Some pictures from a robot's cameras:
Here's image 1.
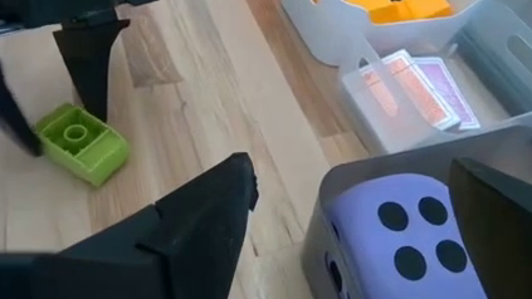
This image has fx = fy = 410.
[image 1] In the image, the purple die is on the right.
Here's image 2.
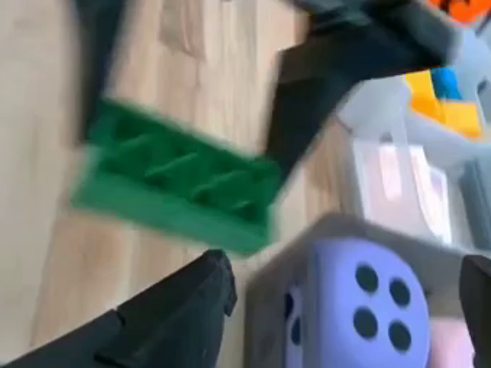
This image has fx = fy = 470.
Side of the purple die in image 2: right.
